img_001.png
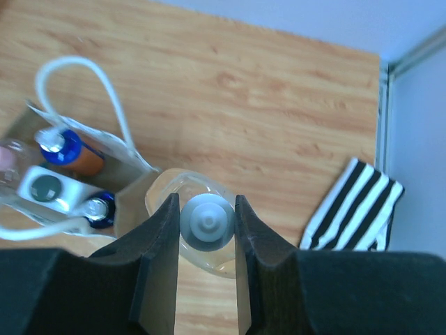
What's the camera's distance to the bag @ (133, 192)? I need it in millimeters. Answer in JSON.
{"result_mm": 402}
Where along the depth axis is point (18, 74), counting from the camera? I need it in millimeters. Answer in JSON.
{"result_mm": 539}
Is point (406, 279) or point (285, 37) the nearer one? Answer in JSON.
{"result": "point (406, 279)"}
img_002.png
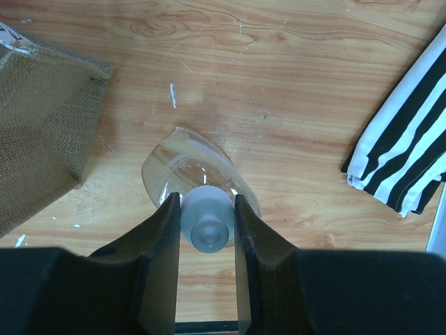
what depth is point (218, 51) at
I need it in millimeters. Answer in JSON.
{"result_mm": 294}
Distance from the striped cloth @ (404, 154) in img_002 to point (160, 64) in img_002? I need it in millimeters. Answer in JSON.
{"result_mm": 309}
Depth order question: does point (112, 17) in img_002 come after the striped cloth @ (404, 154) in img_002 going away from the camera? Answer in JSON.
{"result": false}
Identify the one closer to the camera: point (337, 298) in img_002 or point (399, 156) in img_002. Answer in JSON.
{"result": "point (337, 298) in img_002"}
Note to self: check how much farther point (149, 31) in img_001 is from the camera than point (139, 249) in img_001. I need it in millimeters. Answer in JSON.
{"result_mm": 515}
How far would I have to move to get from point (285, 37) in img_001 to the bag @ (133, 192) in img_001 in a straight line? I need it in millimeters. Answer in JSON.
{"result_mm": 499}
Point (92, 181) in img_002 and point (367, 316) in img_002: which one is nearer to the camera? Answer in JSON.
{"result": "point (367, 316) in img_002"}
